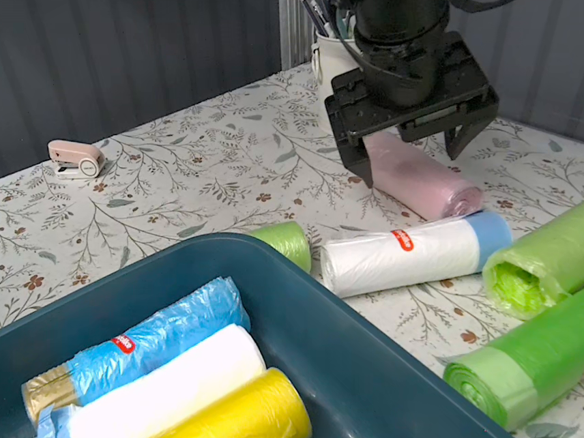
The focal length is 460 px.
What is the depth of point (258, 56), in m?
0.898
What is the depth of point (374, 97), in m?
0.334
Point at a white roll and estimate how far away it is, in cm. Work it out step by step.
Pixel: (443, 250)
Opposite edges: (410, 228), (420, 282)
Size in pixels = sqrt((420 - 410)**2 + (282 - 228)**2) = 55 px
Physical size ~ 4.1 cm
Distance from the camera = focal length * physical size / size in pixels = 460 * 4.1 / 55 = 34.3 cm
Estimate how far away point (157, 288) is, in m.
0.332
